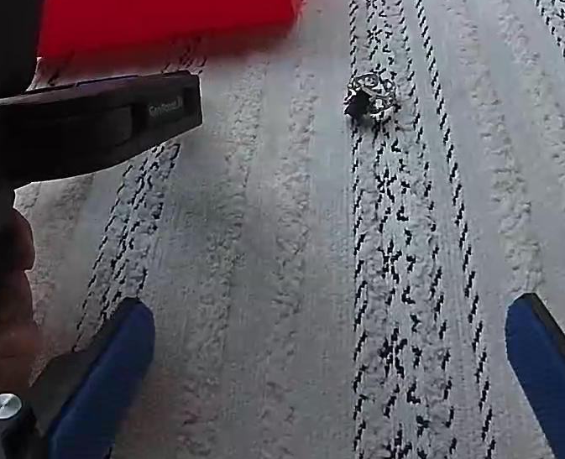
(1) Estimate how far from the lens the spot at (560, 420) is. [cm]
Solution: 8.2 cm.
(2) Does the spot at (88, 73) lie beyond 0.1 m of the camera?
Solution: Yes.
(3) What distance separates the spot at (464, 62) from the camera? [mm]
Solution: 223 mm.
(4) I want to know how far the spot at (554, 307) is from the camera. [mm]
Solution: 149 mm.
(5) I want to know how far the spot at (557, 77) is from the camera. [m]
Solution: 0.204 m.
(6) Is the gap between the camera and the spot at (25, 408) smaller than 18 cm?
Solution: Yes.
